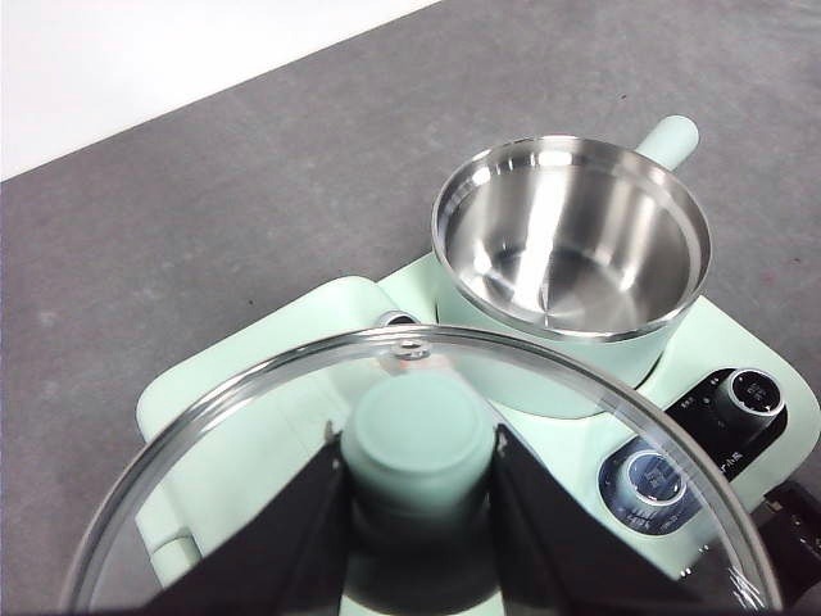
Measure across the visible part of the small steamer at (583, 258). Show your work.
Physical span: about 14.4 cm
Endpoints: (446, 275), (709, 244)
Span in pixels = sqrt((709 - 446)^2 + (275 - 244)^2) = 265 px
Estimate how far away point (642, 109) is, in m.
0.62
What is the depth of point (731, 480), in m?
0.33
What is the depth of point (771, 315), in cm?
46.2
